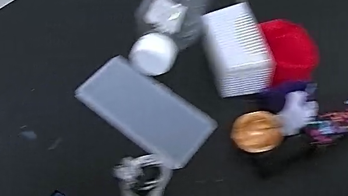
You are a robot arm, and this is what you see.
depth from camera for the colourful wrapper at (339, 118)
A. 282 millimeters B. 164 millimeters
A.
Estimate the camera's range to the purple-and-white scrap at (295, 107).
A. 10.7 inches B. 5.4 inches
A.
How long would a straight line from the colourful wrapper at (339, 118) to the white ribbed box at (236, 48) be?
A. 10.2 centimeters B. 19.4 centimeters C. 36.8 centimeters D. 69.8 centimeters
A.
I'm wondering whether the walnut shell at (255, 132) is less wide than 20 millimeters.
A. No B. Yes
A.
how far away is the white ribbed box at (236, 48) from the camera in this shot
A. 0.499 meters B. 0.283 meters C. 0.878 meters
B.
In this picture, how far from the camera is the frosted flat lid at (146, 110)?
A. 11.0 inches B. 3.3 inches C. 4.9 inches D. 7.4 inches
A.
